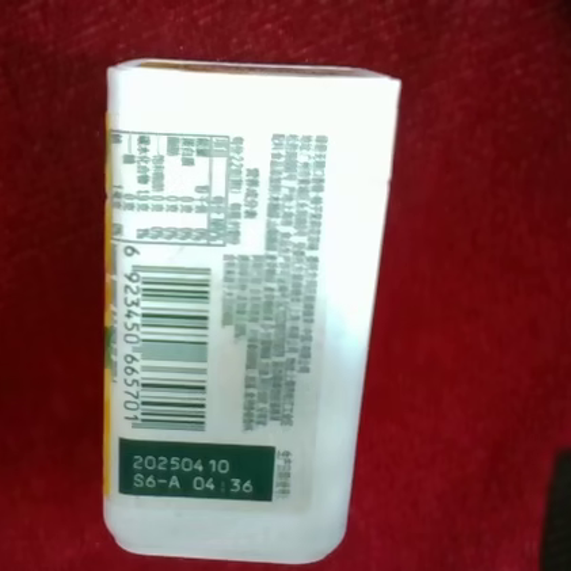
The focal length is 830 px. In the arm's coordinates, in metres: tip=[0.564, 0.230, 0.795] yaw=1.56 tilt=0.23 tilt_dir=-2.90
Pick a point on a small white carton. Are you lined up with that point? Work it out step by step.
Small white carton: at (238, 326)
Where the gripper would land: (215, 491)
Error right in the picture: about 0.004 m
Error up in the picture: about 0.027 m
Picture right, in the arm's axes = (cos(yaw), sin(yaw)) = (cos(1.56), sin(1.56)) = (0.011, 1.000)
Picture up, in the arm's axes = (-sin(yaw), cos(yaw)) = (-1.000, 0.011)
Move = error right * picture right + error up * picture up = 0.004 * (0.011, 1.000) + 0.027 * (-1.000, 0.011) = (-0.027, 0.004) m
New position = tip + move = (0.564, 0.230) + (-0.027, 0.004) = (0.537, 0.234) m
Length of the move = sqrt((-0.027)^2 + 0.004^2) = 0.027 m
Lined up (within 0.02 m)? 0.027 >= 0.02, so no
